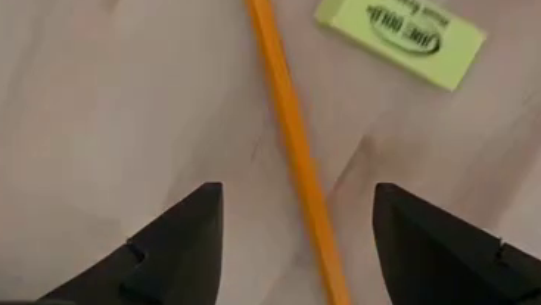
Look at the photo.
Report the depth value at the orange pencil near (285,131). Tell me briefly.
Roughly 6.0 in.

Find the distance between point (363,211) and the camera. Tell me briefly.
6.2 in, roughly.

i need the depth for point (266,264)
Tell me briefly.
6.3 in.

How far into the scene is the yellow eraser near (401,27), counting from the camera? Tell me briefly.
5.7 in.

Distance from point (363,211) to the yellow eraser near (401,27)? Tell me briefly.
Straight line: 2.3 in.

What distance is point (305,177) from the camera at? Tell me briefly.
That's 6.0 in.

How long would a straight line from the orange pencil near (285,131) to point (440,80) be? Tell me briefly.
About 2.0 in, straight-line.

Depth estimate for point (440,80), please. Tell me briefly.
5.8 in.

